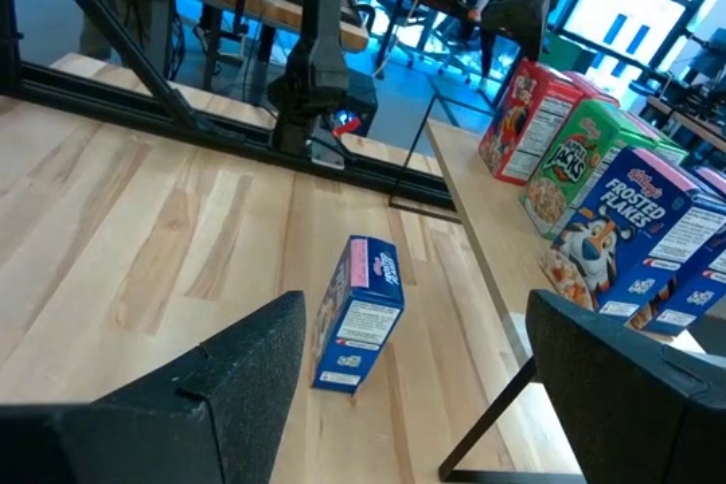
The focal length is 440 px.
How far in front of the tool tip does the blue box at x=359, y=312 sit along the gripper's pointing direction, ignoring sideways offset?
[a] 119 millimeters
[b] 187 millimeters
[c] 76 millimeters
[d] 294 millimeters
b
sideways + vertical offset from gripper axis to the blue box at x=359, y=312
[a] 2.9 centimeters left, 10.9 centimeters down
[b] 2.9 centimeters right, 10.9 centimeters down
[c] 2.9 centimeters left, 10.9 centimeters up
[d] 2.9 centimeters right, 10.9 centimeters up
a
